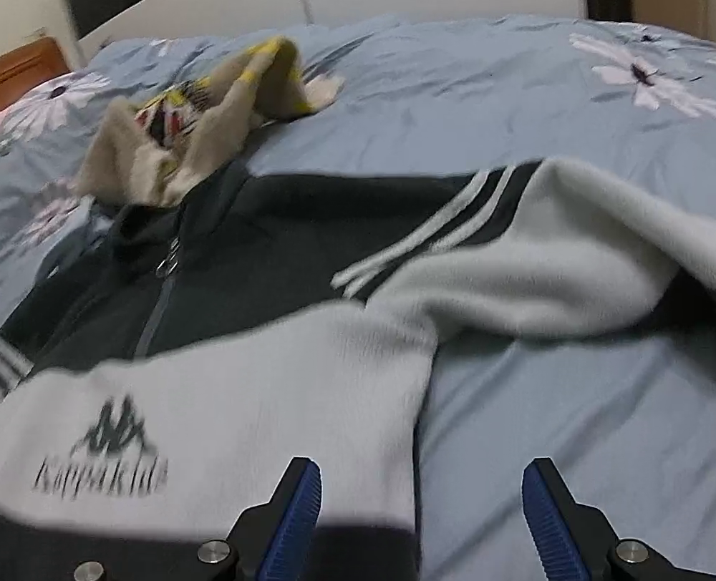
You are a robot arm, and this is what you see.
depth of the flowered blue bedspread at (564, 78) (centimeters) = 45
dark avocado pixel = no dark avocado in view
beige garment position in the image = (192, 128)
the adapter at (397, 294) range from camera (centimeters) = no adapter visible
pixel (424, 210) camera range (centimeters) = 29
pixel (701, 433) depth (centimeters) = 14
